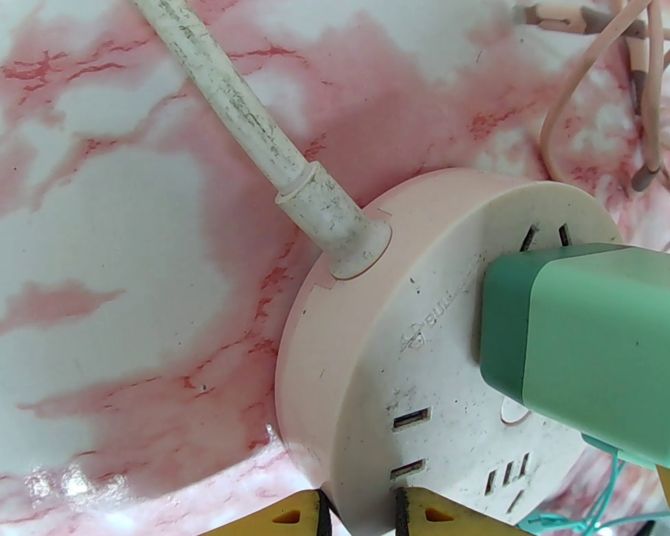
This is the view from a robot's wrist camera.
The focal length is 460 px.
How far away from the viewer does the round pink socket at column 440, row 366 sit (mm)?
81 millimeters

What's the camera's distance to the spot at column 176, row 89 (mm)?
77 millimeters

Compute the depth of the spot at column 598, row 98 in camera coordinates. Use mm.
134 millimeters

